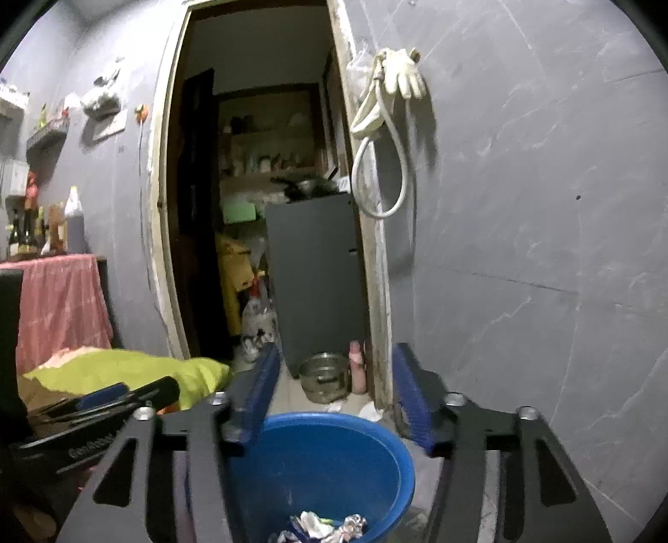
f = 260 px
- depth to the point at [461, 314] (centimeters): 58.6
- camera depth of the point at [369, 205] (centimeters): 80.5
- viewer distance to the point at [525, 376] (centimeters): 36.8
